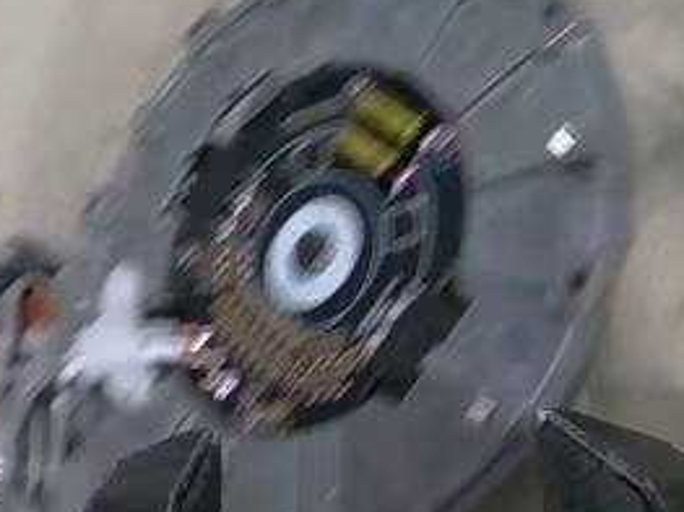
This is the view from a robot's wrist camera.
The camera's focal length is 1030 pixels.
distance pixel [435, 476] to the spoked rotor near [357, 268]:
30 millimetres
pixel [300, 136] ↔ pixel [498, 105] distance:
32 millimetres
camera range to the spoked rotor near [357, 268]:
133 millimetres
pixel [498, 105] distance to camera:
124 millimetres
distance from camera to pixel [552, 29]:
123 millimetres
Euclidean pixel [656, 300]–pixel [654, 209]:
11 millimetres
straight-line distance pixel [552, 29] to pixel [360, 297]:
39 millimetres
